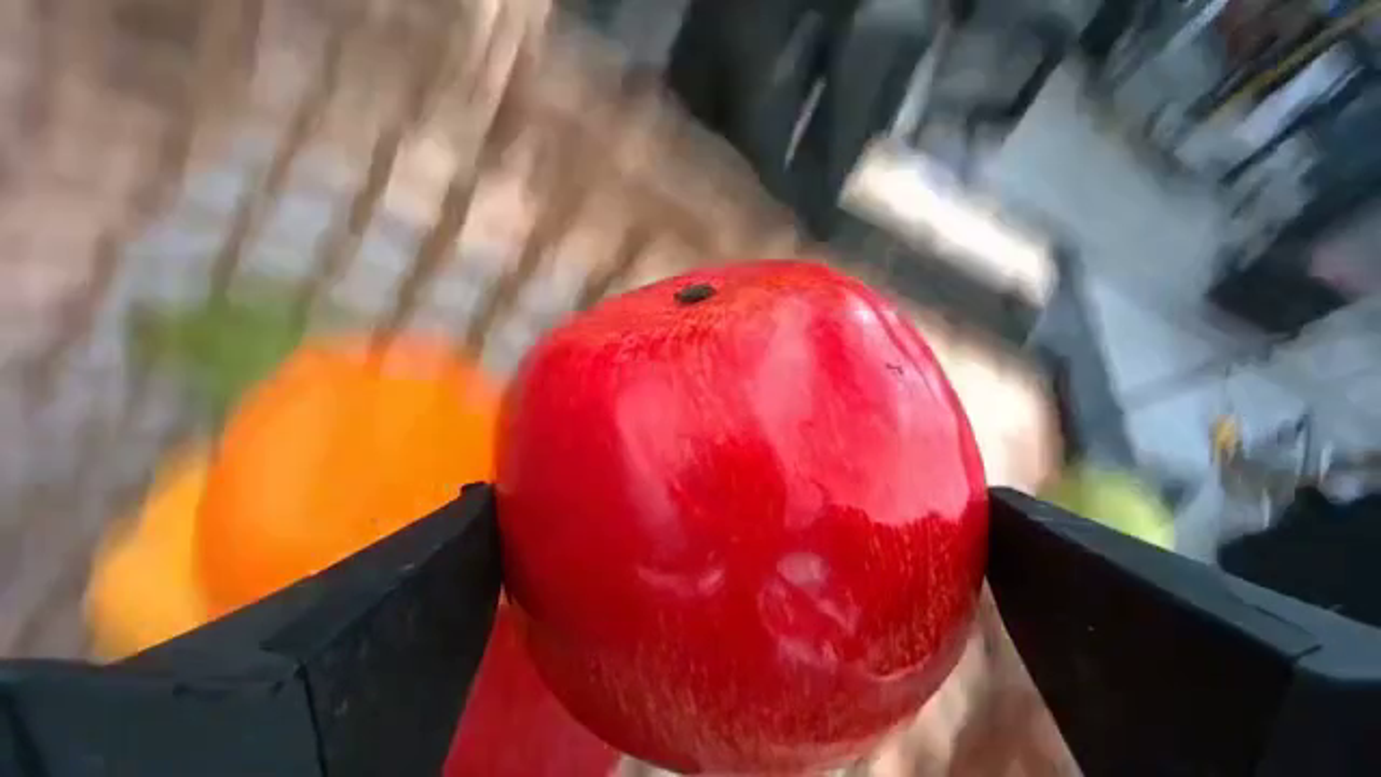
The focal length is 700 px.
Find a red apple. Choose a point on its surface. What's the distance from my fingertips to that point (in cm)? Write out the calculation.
Where the fingertips would meet: at (754, 510), depth ≈ 10.9 cm
Red apple: at (743, 508), depth ≈ 8.0 cm
Forward = object depth − fingertip depth = 8.0 − 10.9 = -2.9 cm
Right of the fingertips ≈ -0.4 cm
Down from the fingertips ≈ -0.5 cm
Distance = √(forward² + right² + down²) = √((-2.9)² + (-0.4)² + (-0.5)²) = 3.0 cm
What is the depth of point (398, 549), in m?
0.081
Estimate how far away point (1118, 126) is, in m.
4.038
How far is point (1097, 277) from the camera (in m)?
2.844
